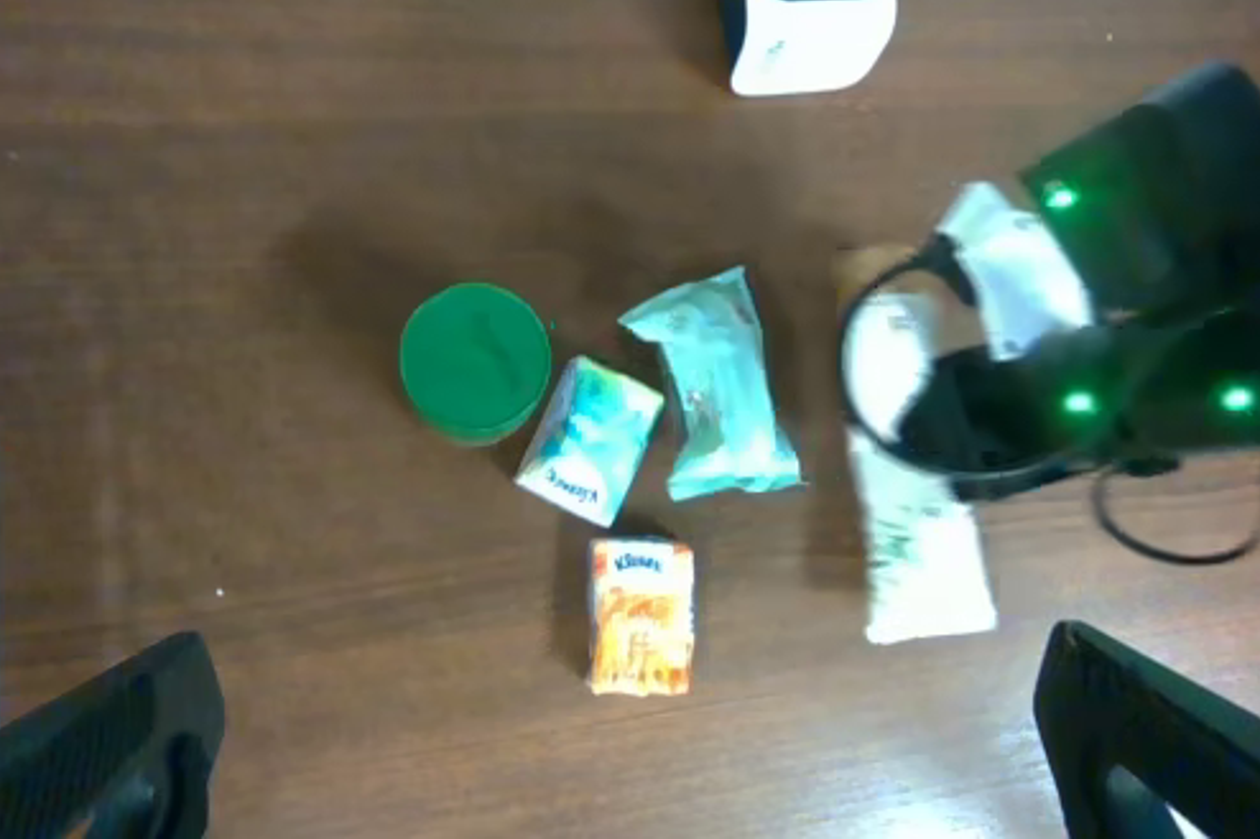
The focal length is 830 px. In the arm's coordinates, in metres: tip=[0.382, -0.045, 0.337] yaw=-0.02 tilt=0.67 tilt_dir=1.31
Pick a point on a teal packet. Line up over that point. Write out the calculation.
Teal packet: at (697, 320)
Going straight down, the gripper lands at: (507, 570)
Error right in the picture ≈ 0.089 m
Error up in the picture ≈ 0.127 m
Picture right, in the arm's axes = (cos(yaw), sin(yaw)) = (cos(-0.02), sin(-0.02)) = (1.000, -0.020)
Picture up, in the arm's axes = (-sin(yaw), cos(yaw)) = (0.020, 1.000)
Move = error right × picture right + error up × picture up = 0.089 × (1.000, -0.020) + 0.127 × (0.020, 1.000) = (0.092, 0.125) m
Target = tip + move = (0.382, -0.045) + (0.092, 0.125) = (0.474, 0.080) m
Distance to move = √(0.092² + 0.125²) = 0.155 m
Lined up before moving (within 0.02 m)? 0.155 ≥ 0.02, so no
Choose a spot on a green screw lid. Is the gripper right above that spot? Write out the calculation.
Green screw lid: at (475, 353)
Going straight down, the gripper lands at: (507, 570)
Error right in the picture ≈ -0.021 m
Error up in the picture ≈ 0.095 m
Picture right, in the arm's axes = (cos(yaw), sin(yaw)) = (cos(-0.02), sin(-0.02)) = (1.000, -0.020)
Picture up, in the arm's axes = (-sin(yaw), cos(yaw)) = (0.020, 1.000)
Move = error right × picture right + error up × picture up = -0.021 × (1.000, -0.020) + 0.095 × (0.020, 1.000) = (-0.019, 0.095) m
Target = tip + move = (0.382, -0.045) + (-0.019, 0.095) = (0.363, 0.050) m
Distance to move = √((-0.019)² + 0.095²) = 0.097 m
Lined up (within 0.02 m)? 0.097 ≥ 0.02, so no
